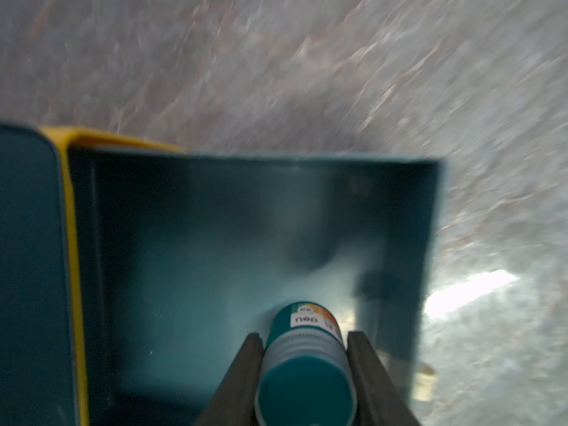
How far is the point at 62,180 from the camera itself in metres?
0.089

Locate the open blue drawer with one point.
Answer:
[426,221]

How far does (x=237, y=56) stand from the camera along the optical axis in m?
0.145

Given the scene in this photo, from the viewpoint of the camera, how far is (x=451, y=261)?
0.130 metres

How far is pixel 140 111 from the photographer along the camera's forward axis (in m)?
0.166

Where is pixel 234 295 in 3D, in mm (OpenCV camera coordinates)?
(-33, 52, 164)

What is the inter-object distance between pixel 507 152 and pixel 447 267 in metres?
0.065

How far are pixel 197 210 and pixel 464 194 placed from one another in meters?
0.160

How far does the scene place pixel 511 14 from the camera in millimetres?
109

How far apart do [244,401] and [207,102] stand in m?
0.148

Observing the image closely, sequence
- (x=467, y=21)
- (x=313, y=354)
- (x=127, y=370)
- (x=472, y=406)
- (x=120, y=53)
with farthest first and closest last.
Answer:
(x=127, y=370)
(x=120, y=53)
(x=472, y=406)
(x=467, y=21)
(x=313, y=354)

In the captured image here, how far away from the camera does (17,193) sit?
80 mm

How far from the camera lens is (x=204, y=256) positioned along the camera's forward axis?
0.165 meters

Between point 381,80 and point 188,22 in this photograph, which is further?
point 188,22

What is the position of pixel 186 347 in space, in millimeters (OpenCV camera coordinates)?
(-70, 91, 178)

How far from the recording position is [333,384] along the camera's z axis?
68 mm

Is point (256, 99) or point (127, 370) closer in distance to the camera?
point (256, 99)

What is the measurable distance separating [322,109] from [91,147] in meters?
0.111
